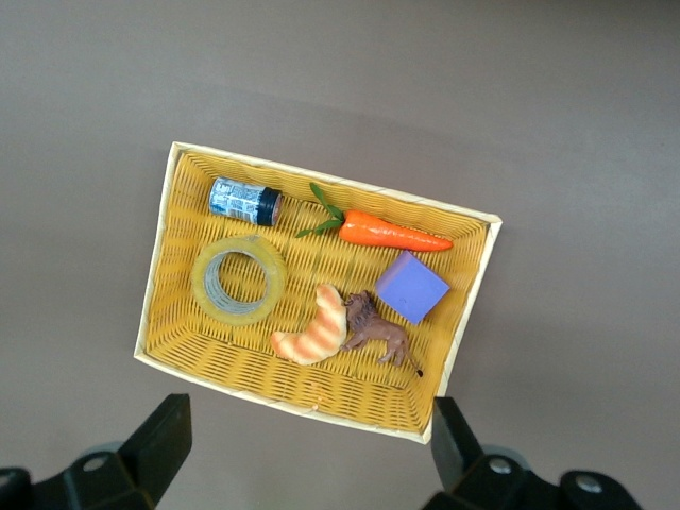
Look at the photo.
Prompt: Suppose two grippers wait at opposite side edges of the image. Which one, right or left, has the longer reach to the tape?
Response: right

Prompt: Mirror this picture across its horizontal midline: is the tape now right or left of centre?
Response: left

